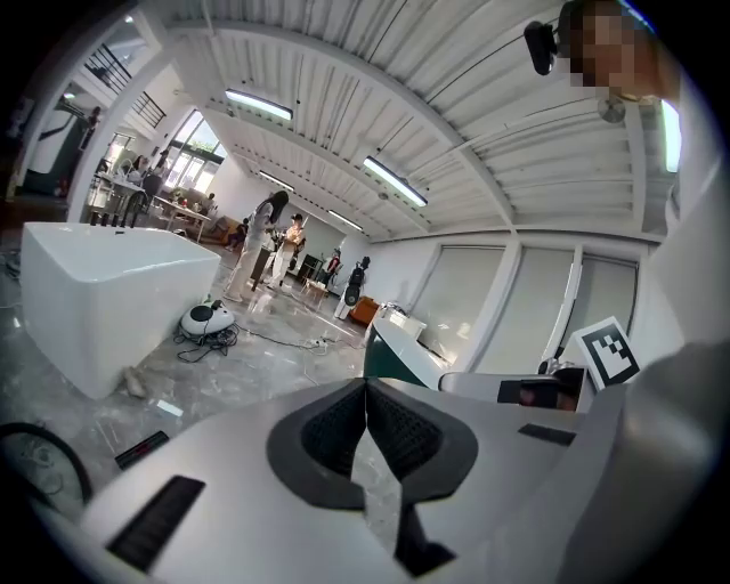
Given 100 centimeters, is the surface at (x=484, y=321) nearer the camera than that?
No
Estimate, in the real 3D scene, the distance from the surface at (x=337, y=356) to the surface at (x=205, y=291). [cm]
158.5
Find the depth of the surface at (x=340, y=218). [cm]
501.6
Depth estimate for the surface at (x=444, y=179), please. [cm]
213.4
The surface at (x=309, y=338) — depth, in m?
2.179
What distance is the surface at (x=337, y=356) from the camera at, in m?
2.054
